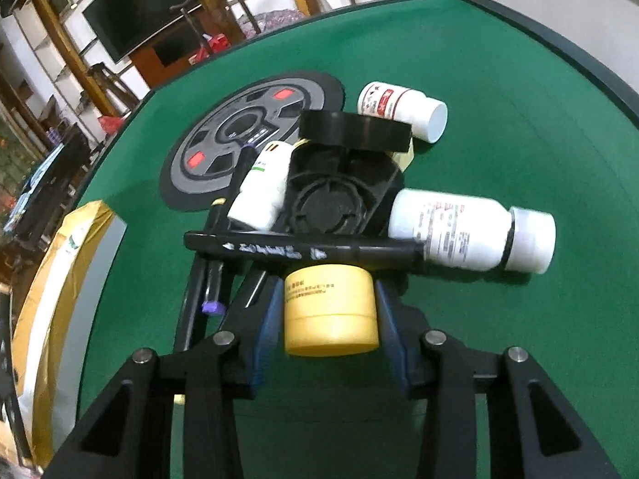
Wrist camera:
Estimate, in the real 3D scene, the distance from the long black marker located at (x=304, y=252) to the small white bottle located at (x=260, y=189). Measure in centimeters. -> 6.2 centimeters.
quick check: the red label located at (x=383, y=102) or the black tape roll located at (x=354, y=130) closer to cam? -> The black tape roll.
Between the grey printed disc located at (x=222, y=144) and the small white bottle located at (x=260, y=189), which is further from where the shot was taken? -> The grey printed disc.
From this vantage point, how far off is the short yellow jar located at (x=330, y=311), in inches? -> 3.8 inches.
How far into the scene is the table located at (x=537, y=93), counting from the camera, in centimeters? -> 18.9 centimeters.
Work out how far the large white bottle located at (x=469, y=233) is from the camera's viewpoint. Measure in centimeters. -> 10.9 centimeters.
